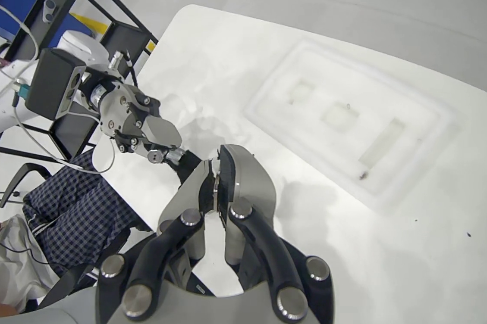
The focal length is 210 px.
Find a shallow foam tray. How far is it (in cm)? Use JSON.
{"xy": [384, 182], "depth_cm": 33.4}
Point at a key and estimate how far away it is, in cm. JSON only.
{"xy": [216, 182], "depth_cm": 12.1}
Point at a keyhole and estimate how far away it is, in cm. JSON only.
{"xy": [155, 156], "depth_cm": 27.1}
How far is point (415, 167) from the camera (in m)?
0.33
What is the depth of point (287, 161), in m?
0.43
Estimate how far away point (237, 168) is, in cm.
10.4
